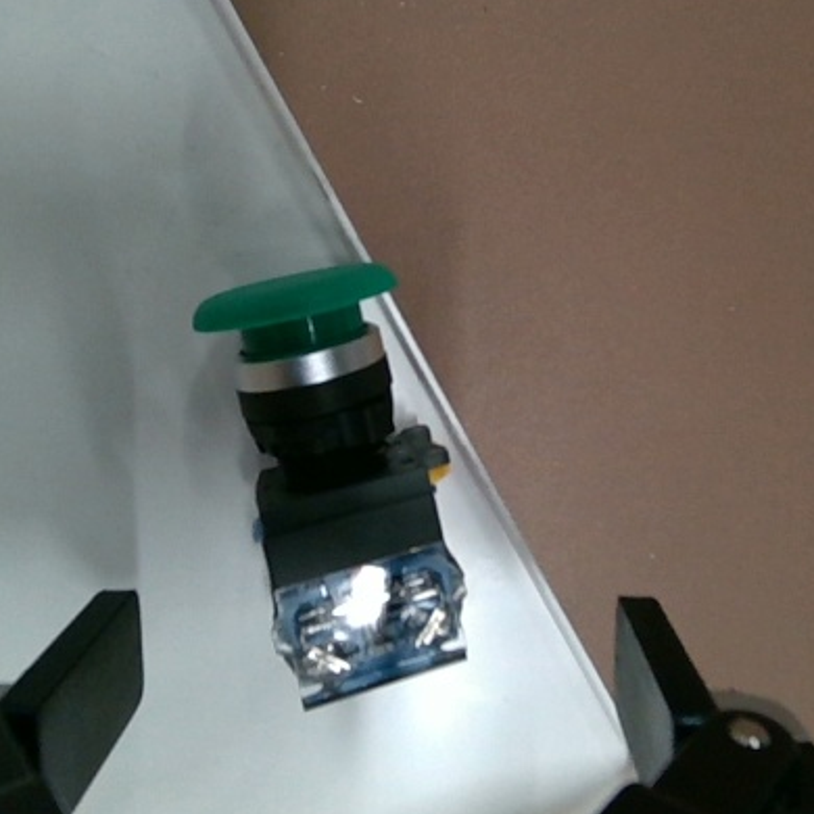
Please say if the button seen at (322, 445) is on the left or right of the tool.
left

up or down, tool frame, gripper line to the button seen at (322, 445), how far
Give it in millimetres.
38 millimeters up

Along the viewing direction, how far away is the button seen at (322, 445) in millimetres?
approximately 152 millimeters

